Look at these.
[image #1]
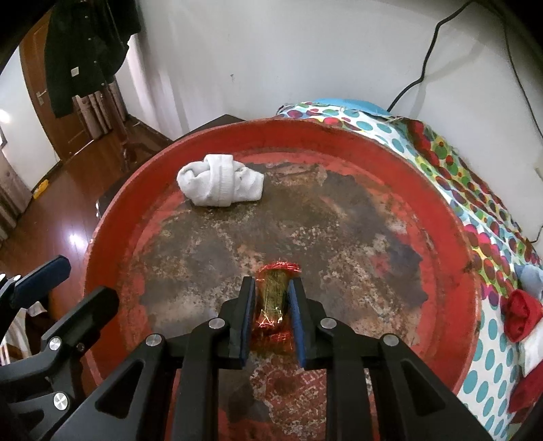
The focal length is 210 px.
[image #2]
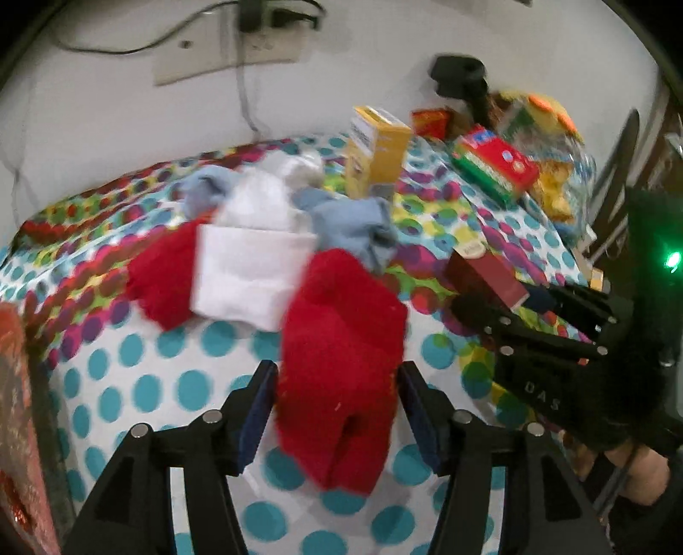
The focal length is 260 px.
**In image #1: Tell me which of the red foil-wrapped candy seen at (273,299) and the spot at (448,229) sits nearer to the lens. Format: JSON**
{"result": "red foil-wrapped candy seen at (273,299)"}

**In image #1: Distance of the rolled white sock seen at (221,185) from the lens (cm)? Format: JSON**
{"result_cm": 16.8}

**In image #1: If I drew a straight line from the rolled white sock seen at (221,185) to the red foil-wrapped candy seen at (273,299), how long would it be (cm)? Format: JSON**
{"result_cm": 10.2}

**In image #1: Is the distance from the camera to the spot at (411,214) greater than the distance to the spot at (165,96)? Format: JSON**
{"result": false}

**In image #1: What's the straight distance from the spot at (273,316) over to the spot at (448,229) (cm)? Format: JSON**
{"result_cm": 17.5}

